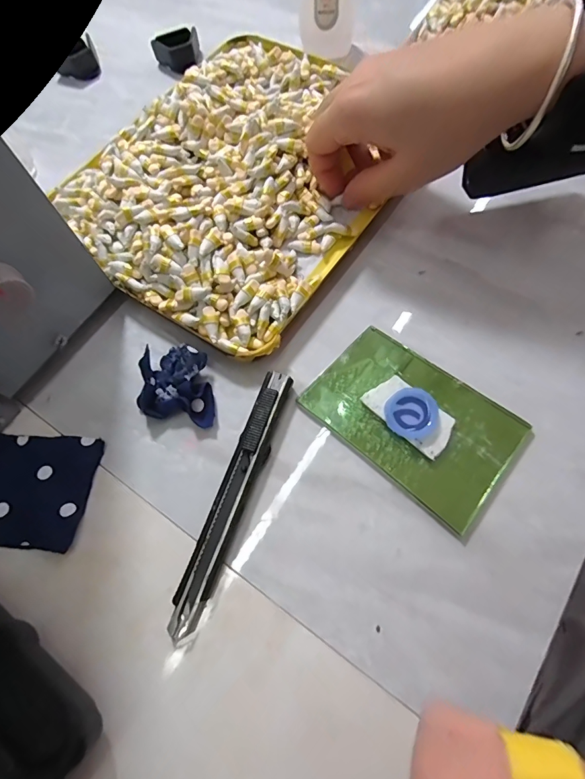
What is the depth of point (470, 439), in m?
0.210
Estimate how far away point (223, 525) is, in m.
0.199
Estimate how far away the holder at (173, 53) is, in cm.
34.8
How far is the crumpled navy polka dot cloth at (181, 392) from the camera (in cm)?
22.6
